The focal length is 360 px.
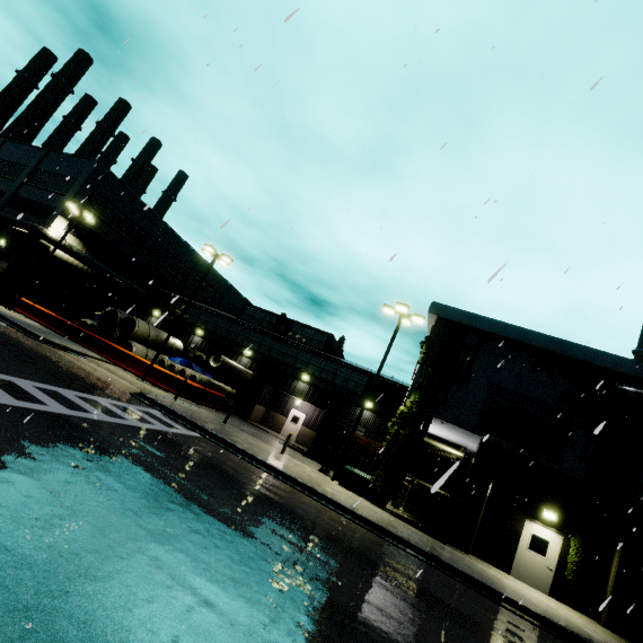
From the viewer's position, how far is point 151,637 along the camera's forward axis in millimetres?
3692

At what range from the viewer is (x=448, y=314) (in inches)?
739

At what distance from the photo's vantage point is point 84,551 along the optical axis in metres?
4.60

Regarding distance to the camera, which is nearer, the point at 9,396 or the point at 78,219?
the point at 9,396

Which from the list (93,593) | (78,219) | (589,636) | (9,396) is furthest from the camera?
(78,219)

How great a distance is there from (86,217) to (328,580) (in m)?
36.4

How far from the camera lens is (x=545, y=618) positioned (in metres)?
10.4

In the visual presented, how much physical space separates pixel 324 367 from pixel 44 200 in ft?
98.5

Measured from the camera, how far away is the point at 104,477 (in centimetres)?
703

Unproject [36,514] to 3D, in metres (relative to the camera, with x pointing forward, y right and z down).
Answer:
(4.92, -3.79, 2.60)

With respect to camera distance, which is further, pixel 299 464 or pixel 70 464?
pixel 299 464

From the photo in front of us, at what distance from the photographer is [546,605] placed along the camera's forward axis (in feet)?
40.3

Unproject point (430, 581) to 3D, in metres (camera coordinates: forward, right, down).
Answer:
(9.85, 3.09, 7.37)

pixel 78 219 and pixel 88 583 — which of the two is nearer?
pixel 88 583

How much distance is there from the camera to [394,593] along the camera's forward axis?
25.5 feet

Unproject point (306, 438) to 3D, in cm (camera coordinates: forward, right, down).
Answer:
(3065, -122, 1009)

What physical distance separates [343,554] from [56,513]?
6.44m

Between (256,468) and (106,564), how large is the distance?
10.0 metres

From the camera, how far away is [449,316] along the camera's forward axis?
61.4ft

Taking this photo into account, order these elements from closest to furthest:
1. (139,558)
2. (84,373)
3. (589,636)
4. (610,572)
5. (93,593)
(93,593) < (139,558) < (589,636) < (610,572) < (84,373)

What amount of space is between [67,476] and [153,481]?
1953 mm

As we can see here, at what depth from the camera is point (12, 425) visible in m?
7.54

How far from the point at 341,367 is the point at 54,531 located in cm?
2608
